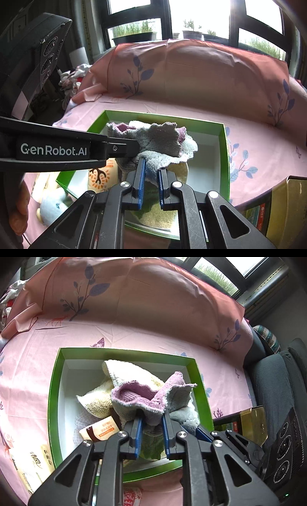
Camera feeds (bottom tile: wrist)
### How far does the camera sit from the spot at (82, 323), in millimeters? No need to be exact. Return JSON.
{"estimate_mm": 245}

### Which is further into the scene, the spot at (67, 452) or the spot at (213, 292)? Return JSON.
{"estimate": "spot at (213, 292)"}

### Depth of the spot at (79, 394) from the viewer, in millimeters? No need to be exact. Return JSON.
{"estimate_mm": 185}

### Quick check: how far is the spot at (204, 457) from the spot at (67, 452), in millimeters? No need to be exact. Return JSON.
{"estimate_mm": 204}

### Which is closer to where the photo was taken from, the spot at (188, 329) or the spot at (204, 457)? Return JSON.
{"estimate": "spot at (204, 457)"}

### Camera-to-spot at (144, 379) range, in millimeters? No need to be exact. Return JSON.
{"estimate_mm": 175}

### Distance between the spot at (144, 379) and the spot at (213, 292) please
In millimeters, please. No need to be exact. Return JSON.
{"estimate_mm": 454}

